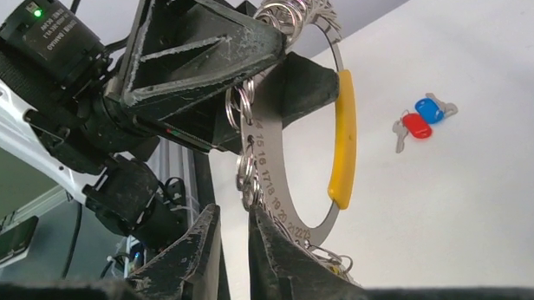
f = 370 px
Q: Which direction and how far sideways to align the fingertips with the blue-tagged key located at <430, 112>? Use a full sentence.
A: The off-center distance of the blue-tagged key located at <430, 112> from the gripper centerline is 9.3 inches right.
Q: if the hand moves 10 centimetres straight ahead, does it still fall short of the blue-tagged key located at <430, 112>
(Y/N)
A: Y
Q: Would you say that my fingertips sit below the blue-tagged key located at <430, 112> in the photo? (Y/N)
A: Y.
